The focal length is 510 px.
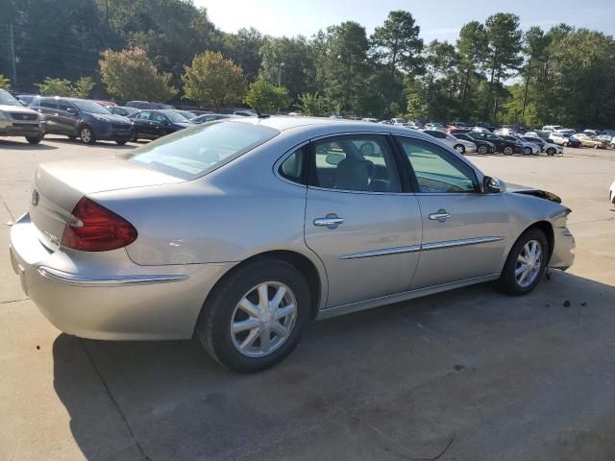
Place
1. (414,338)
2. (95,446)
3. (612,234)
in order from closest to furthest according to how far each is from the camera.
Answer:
1. (95,446)
2. (414,338)
3. (612,234)

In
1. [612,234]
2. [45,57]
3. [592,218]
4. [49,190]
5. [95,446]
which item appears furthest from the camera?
[45,57]

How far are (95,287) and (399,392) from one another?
187 cm

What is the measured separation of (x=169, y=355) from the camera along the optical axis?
339 cm

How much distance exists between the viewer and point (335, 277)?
134 inches

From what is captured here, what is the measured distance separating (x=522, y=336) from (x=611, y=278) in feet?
8.27

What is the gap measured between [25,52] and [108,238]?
298 ft

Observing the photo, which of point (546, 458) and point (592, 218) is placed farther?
point (592, 218)

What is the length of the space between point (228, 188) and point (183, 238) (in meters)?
0.42

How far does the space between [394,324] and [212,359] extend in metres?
1.56

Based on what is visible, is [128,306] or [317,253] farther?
[317,253]

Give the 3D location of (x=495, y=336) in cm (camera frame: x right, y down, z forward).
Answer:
(149, 84, 404)

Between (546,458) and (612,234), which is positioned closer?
(546,458)

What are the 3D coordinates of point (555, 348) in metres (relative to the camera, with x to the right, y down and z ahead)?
(1.91, 0.90, 3.90)

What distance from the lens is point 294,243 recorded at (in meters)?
3.11

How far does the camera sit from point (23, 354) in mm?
3232

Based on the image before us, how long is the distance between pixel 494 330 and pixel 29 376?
3369mm

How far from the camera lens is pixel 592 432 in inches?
112

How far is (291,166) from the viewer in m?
3.26

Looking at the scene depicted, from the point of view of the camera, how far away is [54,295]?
2.68 metres

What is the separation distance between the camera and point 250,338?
123 inches

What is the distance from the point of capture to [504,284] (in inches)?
190

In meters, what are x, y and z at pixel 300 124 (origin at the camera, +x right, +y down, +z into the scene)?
(-0.05, -0.76, 3.61)
